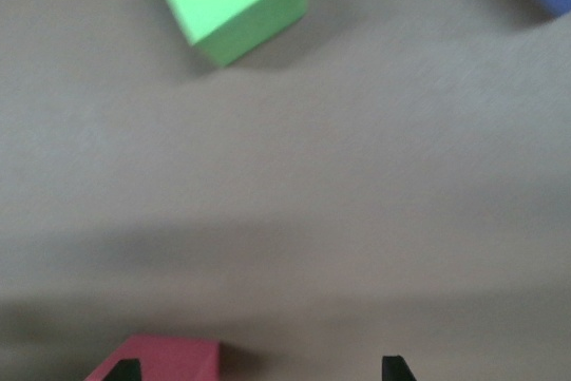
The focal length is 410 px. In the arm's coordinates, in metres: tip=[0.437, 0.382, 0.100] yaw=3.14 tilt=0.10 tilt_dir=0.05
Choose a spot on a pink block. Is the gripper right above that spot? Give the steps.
Pink block: at (179, 367)
Where the gripper would land: (287, 287)
Offset right in the image ≈ -0.059 m
Offset up in the image ≈ -0.037 m
Image right, in the arm's axes = (cos(yaw), sin(yaw)) = (cos(3.14), sin(3.14)) = (-1.000, 0.002)
Image up, in the arm's axes = (-sin(yaw), cos(yaw)) = (-0.002, -1.000)
Move = offset right * image right + offset up * image up = -0.059 * (-1.000, 0.002) + (-0.037) * (-0.002, -1.000) = (0.059, 0.037) m
Goal = tip + move = (0.437, 0.382) + (0.059, 0.037) = (0.496, 0.419) m
Length of the move = sqrt(0.059^2 + 0.037^2) = 0.070 m
Lined up (within 0.02 m)? 0.070 >= 0.02, so no
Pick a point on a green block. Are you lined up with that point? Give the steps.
Green block: at (229, 3)
Where the gripper would land: (287, 287)
Offset right in the image ≈ -0.019 m
Offset up in the image ≈ 0.152 m
Image right, in the arm's axes = (cos(yaw), sin(yaw)) = (cos(3.14), sin(3.14)) = (-1.000, 0.002)
Image up, in the arm's axes = (-sin(yaw), cos(yaw)) = (-0.002, -1.000)
Move = offset right * image right + offset up * image up = -0.019 * (-1.000, 0.002) + 0.152 * (-0.002, -1.000) = (0.019, -0.152) m
Goal = tip + move = (0.437, 0.382) + (0.019, -0.152) = (0.456, 0.230) m
Length of the move = sqrt(0.019^2 + (-0.152)^2) = 0.153 m
Lined up (within 0.02 m)? 0.153 >= 0.02, so no
